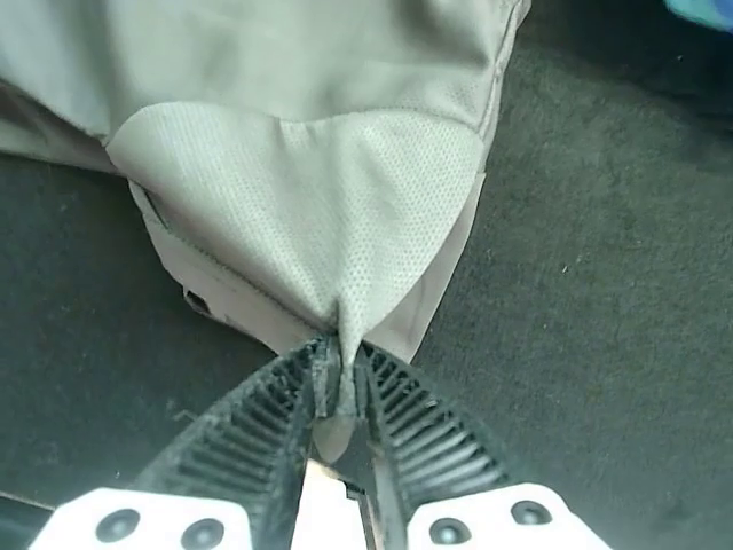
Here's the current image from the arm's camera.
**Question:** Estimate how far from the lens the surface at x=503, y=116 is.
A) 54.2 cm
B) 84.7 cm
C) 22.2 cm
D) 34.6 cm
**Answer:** C

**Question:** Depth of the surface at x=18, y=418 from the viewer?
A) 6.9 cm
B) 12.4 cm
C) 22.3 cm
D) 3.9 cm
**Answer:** C

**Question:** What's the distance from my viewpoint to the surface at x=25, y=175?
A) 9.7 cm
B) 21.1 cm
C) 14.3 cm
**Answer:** B

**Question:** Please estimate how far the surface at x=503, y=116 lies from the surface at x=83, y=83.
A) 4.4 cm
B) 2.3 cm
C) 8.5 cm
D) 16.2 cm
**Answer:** D

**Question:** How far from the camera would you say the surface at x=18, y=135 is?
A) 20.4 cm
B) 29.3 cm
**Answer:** A

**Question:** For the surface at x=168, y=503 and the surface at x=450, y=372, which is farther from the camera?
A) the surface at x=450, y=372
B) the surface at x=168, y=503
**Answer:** A

